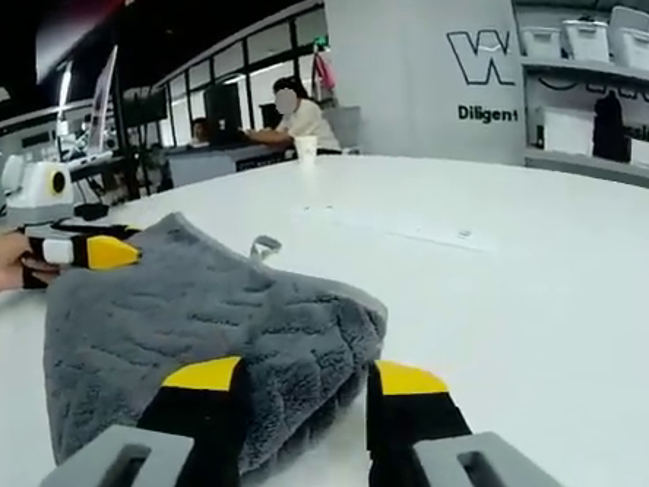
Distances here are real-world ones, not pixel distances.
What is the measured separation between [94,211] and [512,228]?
2.434ft

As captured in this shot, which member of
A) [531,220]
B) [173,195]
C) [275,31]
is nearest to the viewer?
[531,220]

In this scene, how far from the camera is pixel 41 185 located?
0.666 ft

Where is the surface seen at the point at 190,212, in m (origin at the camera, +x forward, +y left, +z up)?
(0.493, 0.229, 0.051)

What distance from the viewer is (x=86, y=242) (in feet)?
0.676

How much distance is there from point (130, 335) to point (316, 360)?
97 millimetres

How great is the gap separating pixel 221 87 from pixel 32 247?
284.1 cm

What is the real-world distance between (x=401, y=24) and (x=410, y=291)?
268.0 cm

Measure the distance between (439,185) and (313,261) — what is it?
36.8 centimetres

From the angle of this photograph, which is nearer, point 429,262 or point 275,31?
point 429,262

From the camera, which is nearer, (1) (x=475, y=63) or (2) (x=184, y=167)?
(1) (x=475, y=63)

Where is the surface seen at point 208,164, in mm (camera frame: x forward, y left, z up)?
(2347, 947, 643)

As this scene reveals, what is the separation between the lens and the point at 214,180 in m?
0.795

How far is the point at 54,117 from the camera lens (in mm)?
3622

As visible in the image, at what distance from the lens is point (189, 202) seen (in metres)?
0.569

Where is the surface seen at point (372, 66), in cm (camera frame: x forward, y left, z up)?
(234.5, -44.2, 151.9)

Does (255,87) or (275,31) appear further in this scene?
(255,87)

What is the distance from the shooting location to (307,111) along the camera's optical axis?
7.076 ft

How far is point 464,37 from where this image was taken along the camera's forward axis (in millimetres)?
1906

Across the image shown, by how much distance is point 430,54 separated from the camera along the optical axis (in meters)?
2.120

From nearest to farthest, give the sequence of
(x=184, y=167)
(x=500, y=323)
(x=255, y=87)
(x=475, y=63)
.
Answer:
(x=500, y=323), (x=475, y=63), (x=184, y=167), (x=255, y=87)

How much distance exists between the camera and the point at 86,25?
0.400 meters

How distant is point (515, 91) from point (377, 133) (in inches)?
49.77
